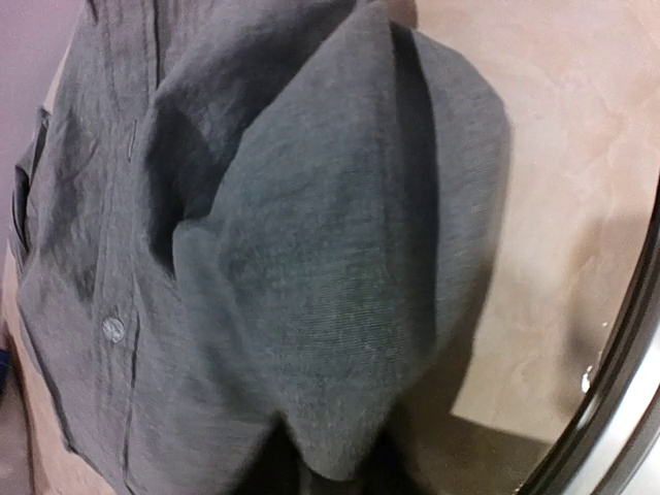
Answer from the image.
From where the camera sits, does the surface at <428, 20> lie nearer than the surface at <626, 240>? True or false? False.
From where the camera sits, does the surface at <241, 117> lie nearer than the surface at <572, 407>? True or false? False.
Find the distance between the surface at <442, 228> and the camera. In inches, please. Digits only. 3.5
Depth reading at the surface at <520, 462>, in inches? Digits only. 3.1
